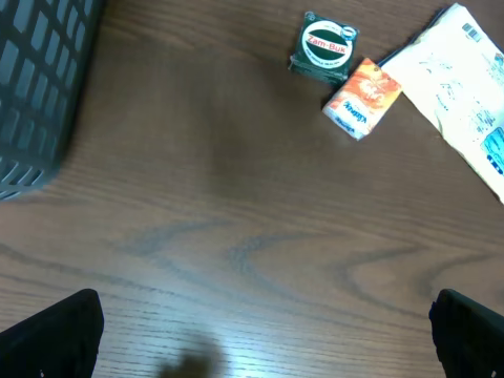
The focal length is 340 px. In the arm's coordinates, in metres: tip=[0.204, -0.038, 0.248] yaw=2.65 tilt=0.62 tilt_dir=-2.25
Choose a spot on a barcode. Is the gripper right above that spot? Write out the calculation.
Barcode: pixel (467, 27)
Spot straight below the gripper: (228, 261)
Offset right in the picture ≈ 0.255 m
Offset up in the picture ≈ 0.255 m
Picture right, in the arm's axes = (cos(yaw), sin(yaw)) = (cos(2.65), sin(2.65)) = (-0.882, 0.472)
Picture up, in the arm's axes = (-sin(yaw), cos(yaw)) = (-0.472, -0.882)
Move = offset right · picture right + offset up · picture up = 0.255 · (-0.882, 0.472) + 0.255 · (-0.472, -0.882) = (-0.345, -0.105) m
Target = tip + move = (0.204, -0.038) + (-0.345, -0.105) = (-0.141, -0.143) m
Length of the move = √((-0.345)² + (-0.105)²) = 0.361 m
Lined up (within 0.02 m)? 0.361 ≥ 0.02, so no
